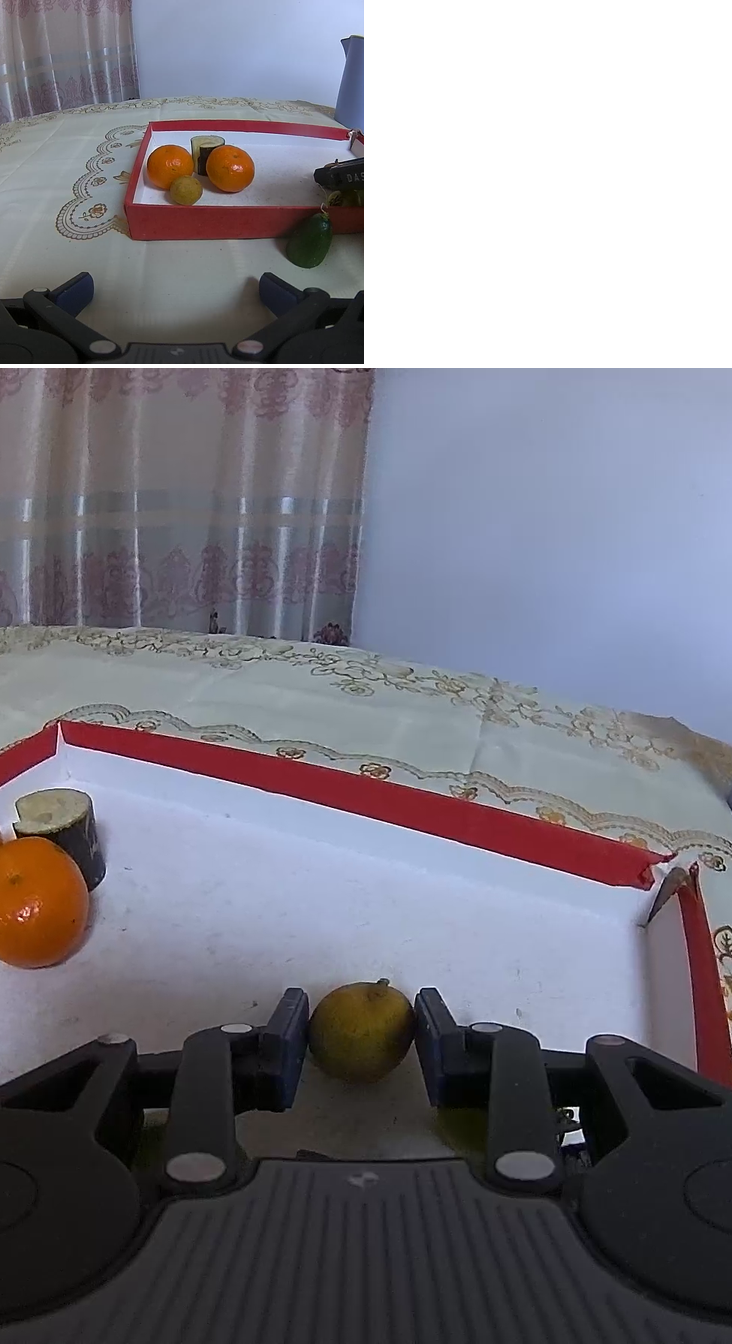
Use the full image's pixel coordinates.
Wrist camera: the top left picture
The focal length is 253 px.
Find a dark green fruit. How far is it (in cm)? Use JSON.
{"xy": [310, 243], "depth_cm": 15.4}
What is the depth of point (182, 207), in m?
0.17
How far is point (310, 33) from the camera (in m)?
0.77
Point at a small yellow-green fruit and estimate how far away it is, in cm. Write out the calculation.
Location: (185, 190)
Opposite edges: (169, 189), (202, 192)
Size in pixels = √((202 - 169)² + (192 - 189)²) = 33 px
Real size ≈ 2.8 cm
Depth = focal length × real size / size in pixels = 253 × 2.8 / 33 = 21.5 cm
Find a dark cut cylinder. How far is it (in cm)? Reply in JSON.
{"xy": [205, 146], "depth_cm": 24.4}
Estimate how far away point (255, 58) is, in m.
0.95
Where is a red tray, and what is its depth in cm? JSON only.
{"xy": [217, 226], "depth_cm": 17.8}
